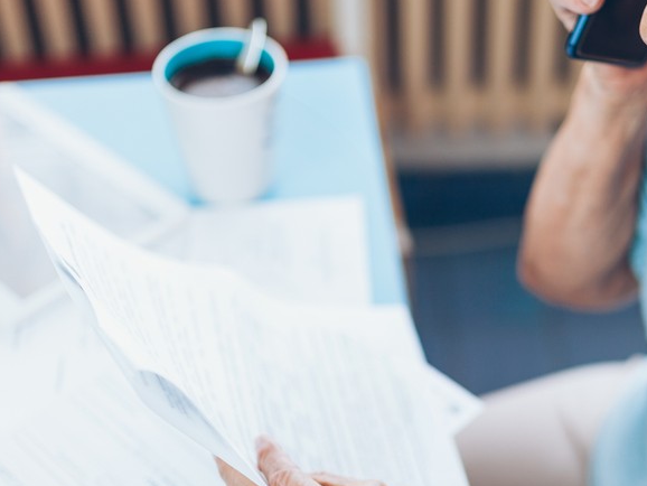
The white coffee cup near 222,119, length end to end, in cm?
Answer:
Approx. 11.6 cm.
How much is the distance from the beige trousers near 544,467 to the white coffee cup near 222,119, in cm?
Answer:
Approx. 34.0 cm.
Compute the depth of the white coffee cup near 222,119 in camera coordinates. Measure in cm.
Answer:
Approx. 108.0 cm.
